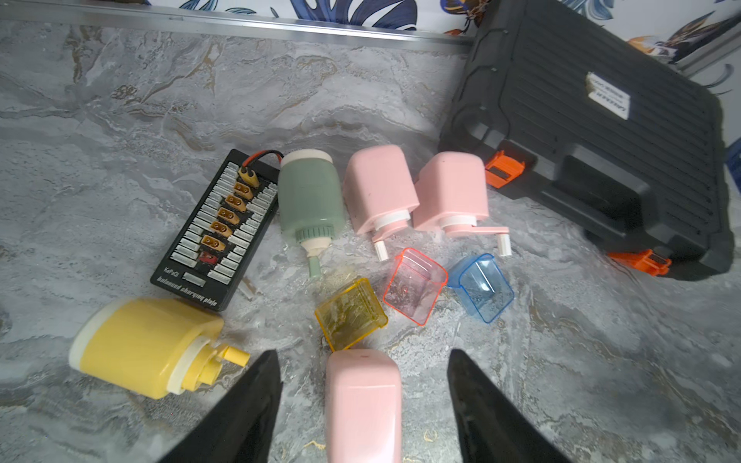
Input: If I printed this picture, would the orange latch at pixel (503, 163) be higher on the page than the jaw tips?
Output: Yes.
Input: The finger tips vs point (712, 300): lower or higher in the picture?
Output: The finger tips are lower in the picture.
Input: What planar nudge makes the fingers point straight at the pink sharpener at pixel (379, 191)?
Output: 13 mm right and 3 mm up, roughly.
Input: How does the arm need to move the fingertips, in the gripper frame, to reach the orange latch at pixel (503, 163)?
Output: 155 mm right, 9 mm up and 224 mm forward in the gripper frame.
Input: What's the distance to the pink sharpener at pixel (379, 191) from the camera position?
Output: Somewhere near 232 mm.
